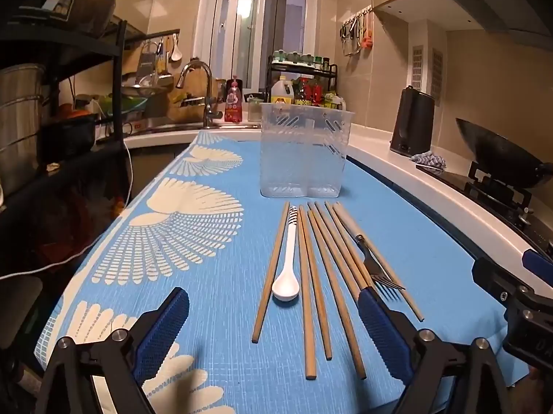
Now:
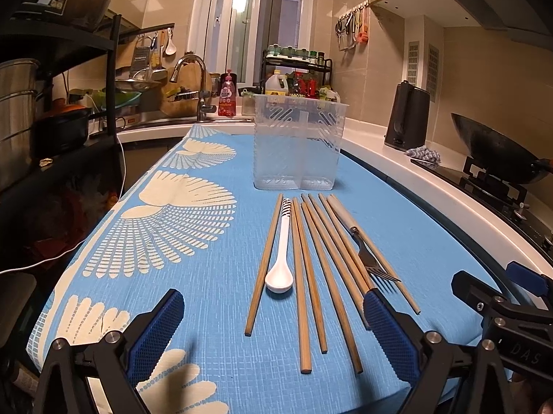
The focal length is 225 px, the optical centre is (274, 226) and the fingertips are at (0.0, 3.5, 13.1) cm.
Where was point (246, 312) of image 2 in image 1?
[253, 319]
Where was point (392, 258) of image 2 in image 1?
[397, 266]
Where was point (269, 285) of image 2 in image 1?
[275, 293]
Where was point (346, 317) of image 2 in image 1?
[351, 325]
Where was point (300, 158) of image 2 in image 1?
[306, 165]
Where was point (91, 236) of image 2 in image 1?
[100, 243]
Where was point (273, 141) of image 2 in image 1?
[279, 148]
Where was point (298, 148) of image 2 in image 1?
[304, 155]
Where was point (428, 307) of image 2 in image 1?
[431, 314]
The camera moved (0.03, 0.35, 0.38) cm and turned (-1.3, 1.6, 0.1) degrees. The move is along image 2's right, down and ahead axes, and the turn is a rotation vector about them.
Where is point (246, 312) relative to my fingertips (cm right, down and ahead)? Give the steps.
Same point in image 1: (253, 319)
Lens distortion: small
Without the rotation = (253, 319) rotated by (1.3, -1.6, -0.1) degrees = (247, 313)
Shift in x = 247 − 246 = 1 px, too small to triangulate
Depth ≈ 15.8 cm
Right of the camera ≈ -2.1 cm
Down from the camera ≈ 6.4 cm
From the fingertips = (right, down, depth) − fingertips = (-2.1, 6.4, 15.8) − (0.0, 3.5, 13.1) = (-2.1, 2.9, 2.7) cm
If I closed now, would that point be between the fingertips? no
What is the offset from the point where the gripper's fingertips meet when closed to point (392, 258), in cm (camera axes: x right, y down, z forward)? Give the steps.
Same point in image 1: (397, 266)
Lens distortion: too large to triangulate
Depth ≈ 22.5 cm
Right of the camera ≈ 13.2 cm
Down from the camera ≈ 3.6 cm
From the fingertips = (right, down, depth) − fingertips = (13.2, 3.6, 22.5) − (0.0, 3.5, 13.1) = (13.2, 0.1, 9.4) cm
If I closed now, would that point be between the fingertips? no
